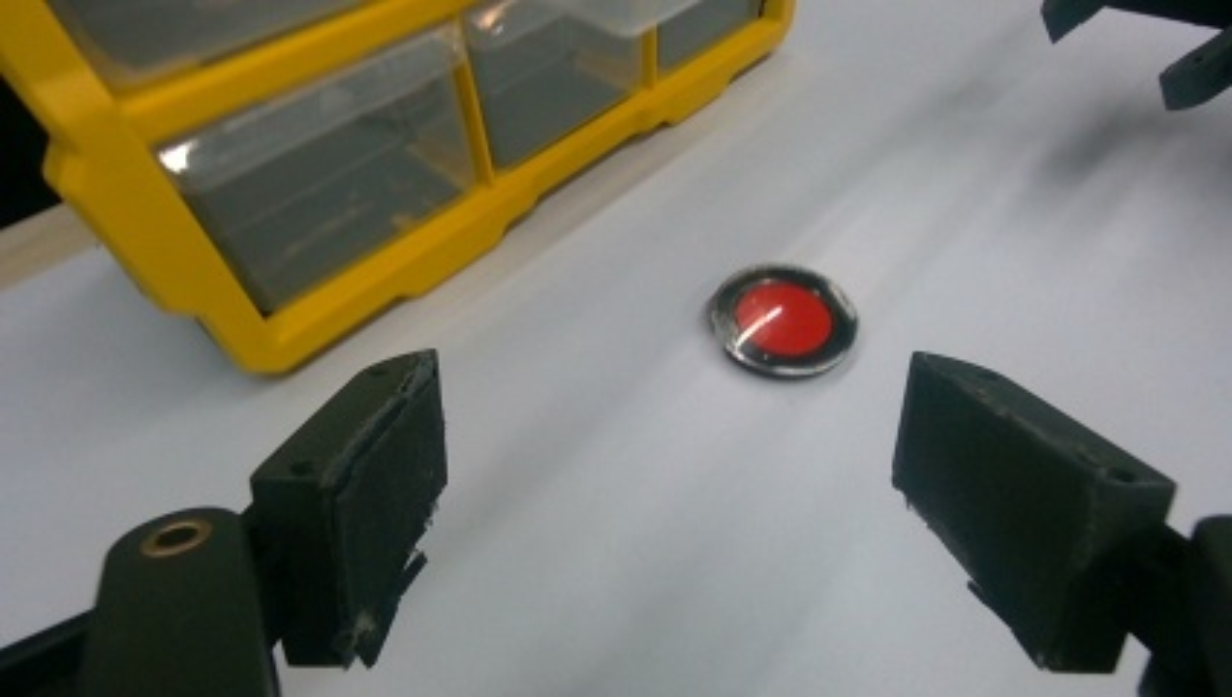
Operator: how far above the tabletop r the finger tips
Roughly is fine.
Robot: I'd estimate 12 cm.
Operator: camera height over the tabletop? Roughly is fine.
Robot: It's 22 cm up.
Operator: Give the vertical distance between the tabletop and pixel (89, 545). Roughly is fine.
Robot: It's 0 cm up.
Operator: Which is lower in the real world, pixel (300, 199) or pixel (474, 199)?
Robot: Pixel (474, 199) is lower.
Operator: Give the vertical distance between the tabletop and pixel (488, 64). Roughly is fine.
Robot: It's 8 cm up.
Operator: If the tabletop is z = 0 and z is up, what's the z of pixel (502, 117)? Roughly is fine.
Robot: Its height is 5 cm.
